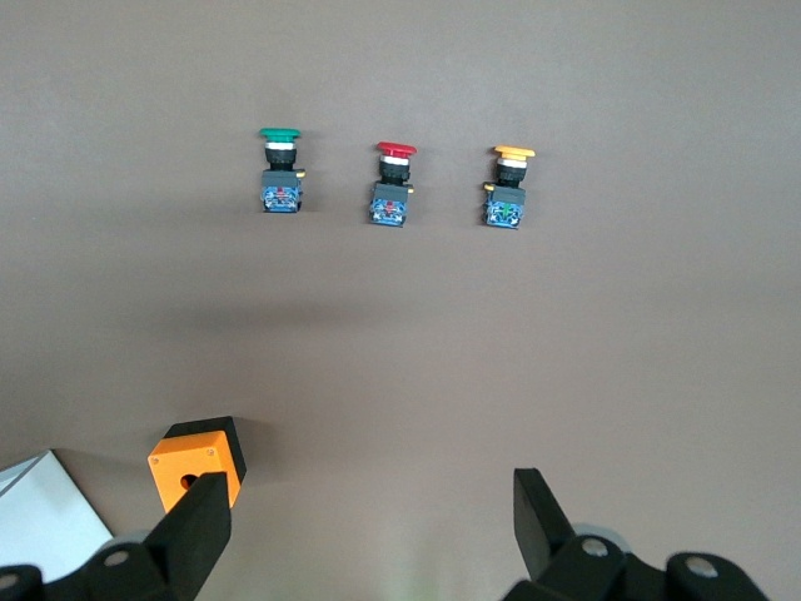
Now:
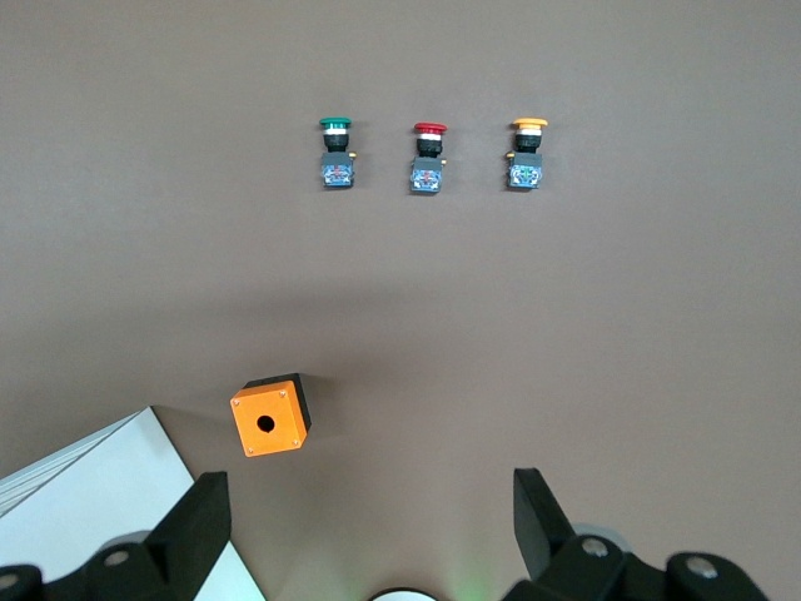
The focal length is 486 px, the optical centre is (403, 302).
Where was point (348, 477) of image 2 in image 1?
[287, 526]
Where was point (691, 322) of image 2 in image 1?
[666, 376]
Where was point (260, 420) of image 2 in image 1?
[184, 478]
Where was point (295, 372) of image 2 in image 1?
[229, 415]
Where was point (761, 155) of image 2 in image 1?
[761, 204]
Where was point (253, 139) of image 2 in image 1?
[176, 144]
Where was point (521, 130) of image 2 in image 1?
[503, 160]
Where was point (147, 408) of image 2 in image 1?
[48, 452]
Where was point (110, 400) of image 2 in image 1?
[0, 441]
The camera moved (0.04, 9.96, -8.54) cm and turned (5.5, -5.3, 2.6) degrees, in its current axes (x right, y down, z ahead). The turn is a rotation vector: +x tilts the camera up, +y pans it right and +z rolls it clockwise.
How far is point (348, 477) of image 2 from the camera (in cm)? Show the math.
Same point in image 1: (287, 526)
Lens distortion: small
Corrected for the turn = (287, 526) rotated by (-5.5, 5.3, -2.6) degrees = (341, 585)
Disparity in y = 585 - 477 = 108 px
Pixels from centre = 585 - 302 = 283 px
Depth = (focal length * move down - pixels from centre * move ahead) / disparity = (486 * 9.96 - 283 * (-8.54)) / 108 = (4840.56 - (-2416.82)) / 108 = 7257.38 / 108 = 67.2 cm
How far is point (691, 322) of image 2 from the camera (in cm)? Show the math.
Same point in image 1: (666, 376)
Lens distortion: small
Corrected for the turn = (666, 376) rotated by (-5.5, 5.3, -2.6) degrees = (738, 416)
Disparity in y = 416 - 322 = 94 px
Pixels from centre = 416 - 302 = 114 px
Depth = (focal length * move down - pixels from centre * move ahead) / disparity = (486 * 9.96 - 114 * (-8.54)) / 94 = (4840.56 - (-973.56)) / 94 = 5814.12 / 94 = 61.9 cm
